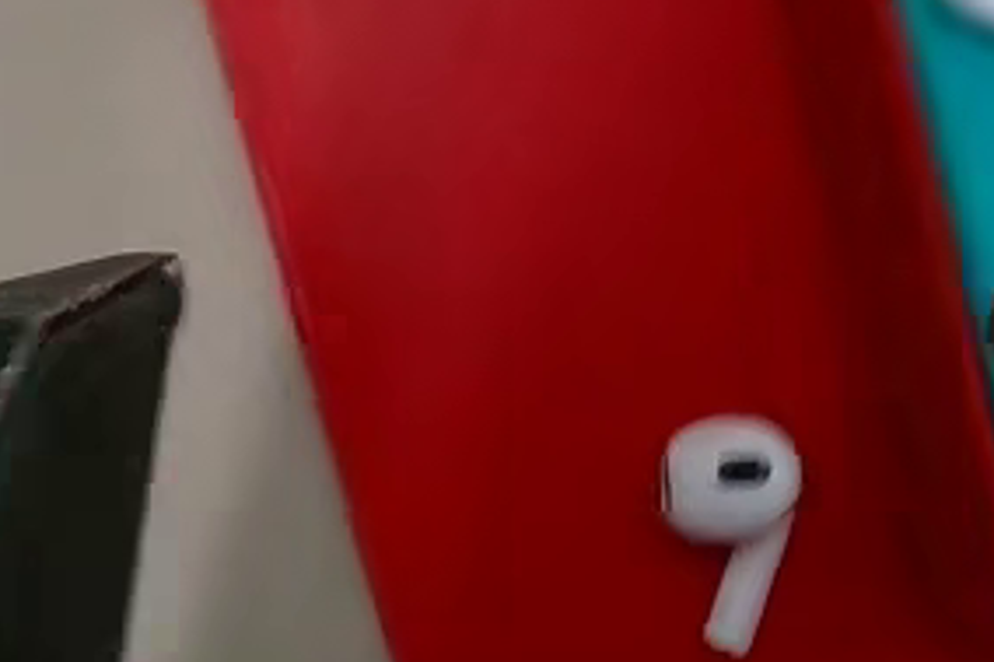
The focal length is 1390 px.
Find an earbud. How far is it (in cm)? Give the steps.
Location: (729, 467)
Endpoints: (731, 418), (731, 653)
Apparent span = 653 - 418 = 235 px
Real span ≈ 2.9 cm
Distance from the camera = focal length × real span / apparent span = 1390 × 2.9 / 235 = 17.2 cm
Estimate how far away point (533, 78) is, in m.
0.175
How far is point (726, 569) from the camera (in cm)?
17.7
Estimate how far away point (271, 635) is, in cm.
16.2
